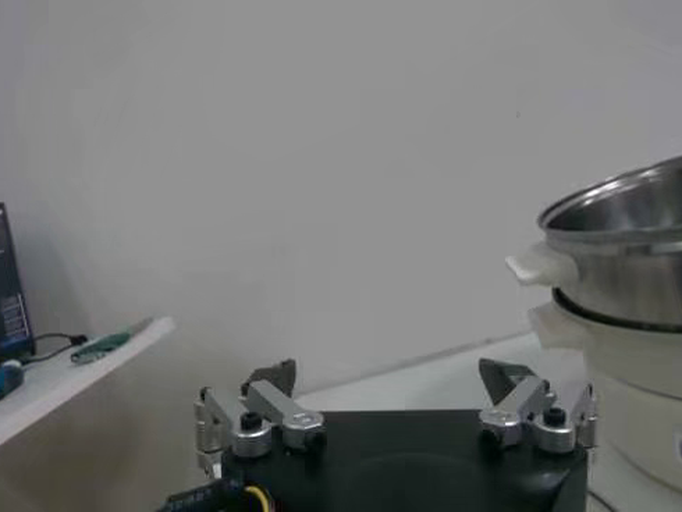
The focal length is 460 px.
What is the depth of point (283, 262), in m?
0.736
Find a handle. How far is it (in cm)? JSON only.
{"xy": [544, 267], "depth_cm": 36.8}
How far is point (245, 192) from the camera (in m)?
0.716
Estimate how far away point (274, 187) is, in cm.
71.0
